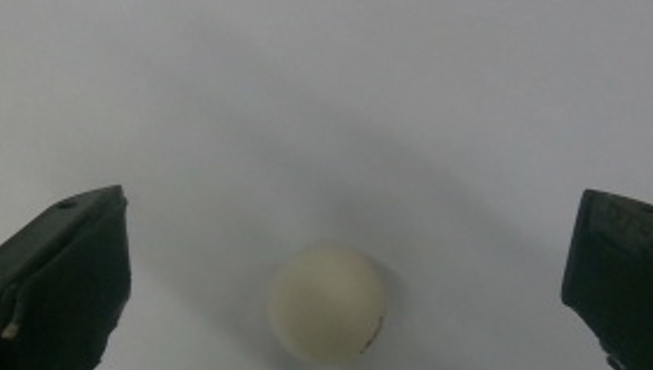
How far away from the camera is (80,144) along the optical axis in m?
0.203

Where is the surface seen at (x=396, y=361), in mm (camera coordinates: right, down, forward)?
(26, 65, 190)

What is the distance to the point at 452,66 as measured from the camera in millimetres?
235

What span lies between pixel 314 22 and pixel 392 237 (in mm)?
105

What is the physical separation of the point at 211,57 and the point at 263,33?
0.086 ft

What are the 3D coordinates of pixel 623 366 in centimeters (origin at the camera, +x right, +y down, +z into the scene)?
(4.7, 2.9, 8.4)

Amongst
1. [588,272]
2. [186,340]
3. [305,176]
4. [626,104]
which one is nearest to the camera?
[588,272]

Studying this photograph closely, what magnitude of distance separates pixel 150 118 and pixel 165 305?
7.8 cm

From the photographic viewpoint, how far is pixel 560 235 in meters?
0.214

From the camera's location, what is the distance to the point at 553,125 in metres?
0.231

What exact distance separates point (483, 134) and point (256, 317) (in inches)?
4.86

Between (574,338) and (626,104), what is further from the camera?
(626,104)

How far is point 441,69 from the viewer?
234 mm

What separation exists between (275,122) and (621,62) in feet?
0.546

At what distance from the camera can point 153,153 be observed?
205 millimetres

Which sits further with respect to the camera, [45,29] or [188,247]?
[45,29]

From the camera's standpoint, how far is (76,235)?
6.3 centimetres

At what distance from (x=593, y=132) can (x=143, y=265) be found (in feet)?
0.655

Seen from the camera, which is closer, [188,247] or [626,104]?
[188,247]

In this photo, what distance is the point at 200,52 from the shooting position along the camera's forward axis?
0.223 metres

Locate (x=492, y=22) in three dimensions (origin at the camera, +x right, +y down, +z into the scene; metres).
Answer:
(0.078, -0.077, 0.246)

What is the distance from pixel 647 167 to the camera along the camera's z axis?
0.229 meters

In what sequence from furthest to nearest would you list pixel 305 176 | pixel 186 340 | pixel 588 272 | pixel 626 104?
pixel 626 104 → pixel 305 176 → pixel 186 340 → pixel 588 272
